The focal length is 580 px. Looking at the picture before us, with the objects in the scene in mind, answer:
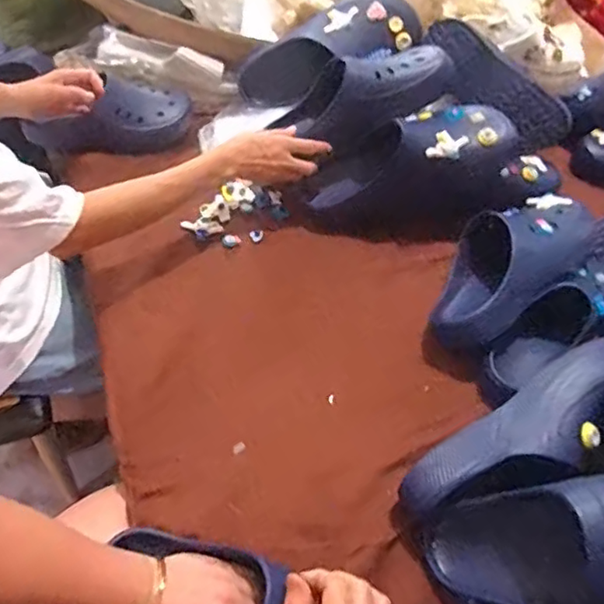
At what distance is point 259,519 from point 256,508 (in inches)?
0.45

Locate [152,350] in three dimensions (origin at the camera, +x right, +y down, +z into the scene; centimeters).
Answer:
(-18.1, 5.9, 70.5)

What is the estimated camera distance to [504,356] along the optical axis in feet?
2.480

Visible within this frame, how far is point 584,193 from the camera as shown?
999 millimetres

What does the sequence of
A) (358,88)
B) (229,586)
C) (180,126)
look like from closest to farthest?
(229,586), (358,88), (180,126)

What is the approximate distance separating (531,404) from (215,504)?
0.345 metres

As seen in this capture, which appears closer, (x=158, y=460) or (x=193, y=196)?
(x=158, y=460)

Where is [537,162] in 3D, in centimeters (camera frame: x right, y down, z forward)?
(36.5, -21.8, 91.5)

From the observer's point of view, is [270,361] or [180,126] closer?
[270,361]

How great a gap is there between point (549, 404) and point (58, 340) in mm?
670

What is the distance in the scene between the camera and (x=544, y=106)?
2.905 feet

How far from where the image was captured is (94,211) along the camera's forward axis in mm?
624

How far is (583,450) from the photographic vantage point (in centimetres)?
58.9

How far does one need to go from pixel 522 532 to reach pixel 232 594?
0.266 metres

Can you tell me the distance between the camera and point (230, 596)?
0.511m

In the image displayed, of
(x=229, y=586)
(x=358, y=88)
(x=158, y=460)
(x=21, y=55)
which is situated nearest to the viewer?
(x=229, y=586)

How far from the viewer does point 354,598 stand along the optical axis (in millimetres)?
487

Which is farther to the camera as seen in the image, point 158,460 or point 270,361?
point 270,361

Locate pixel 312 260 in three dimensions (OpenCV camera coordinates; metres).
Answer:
(0.015, -0.060, 0.820)

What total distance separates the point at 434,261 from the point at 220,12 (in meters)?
0.581

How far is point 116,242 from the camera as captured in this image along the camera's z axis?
77.3 centimetres

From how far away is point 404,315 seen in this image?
2.591ft

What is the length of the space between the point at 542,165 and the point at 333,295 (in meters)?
0.404
